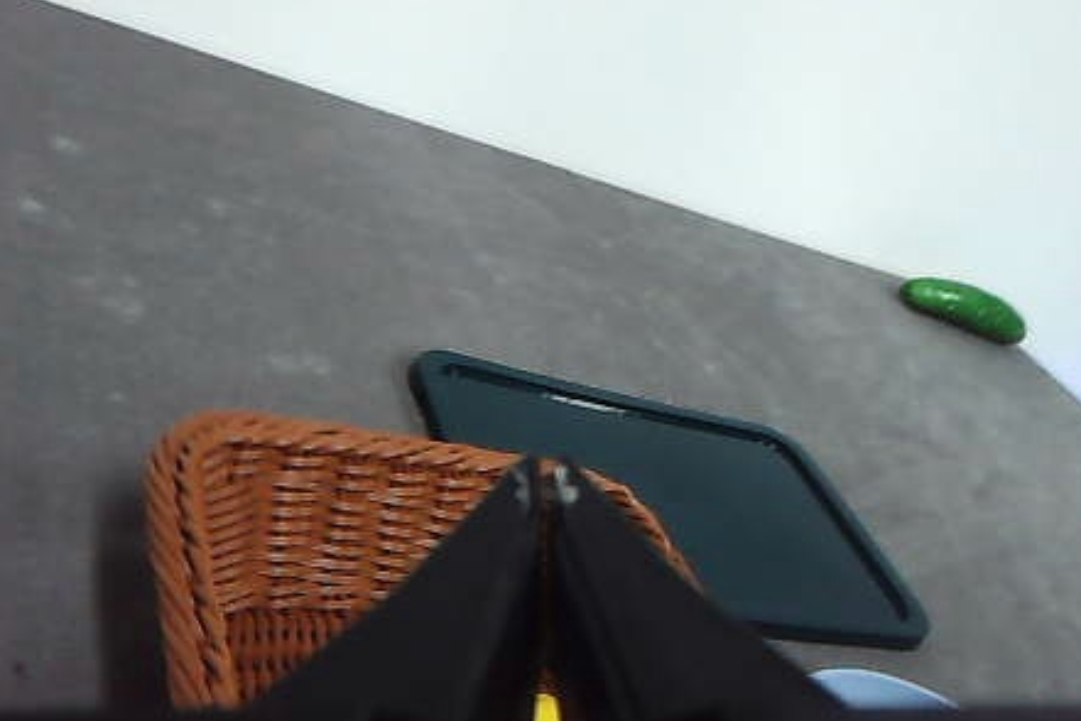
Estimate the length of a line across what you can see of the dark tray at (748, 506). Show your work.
True size: about 26.9 cm
Opposite edges: (480, 358), (928, 626)
Size in pixels = sqrt((928 - 480)^2 + (626 - 358)^2) = 522 px
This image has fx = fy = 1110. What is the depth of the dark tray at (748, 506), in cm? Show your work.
Depth = focal length * true size / size in pixels = 1110 * 26.9 / 522 = 57.2 cm
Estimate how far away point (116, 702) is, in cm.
32.6
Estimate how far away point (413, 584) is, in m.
0.097
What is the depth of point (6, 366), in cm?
42.2
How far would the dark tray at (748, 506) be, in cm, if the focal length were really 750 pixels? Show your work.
Depth = focal length * true size / size in pixels = 750 * 26.9 / 522 = 38.6 cm
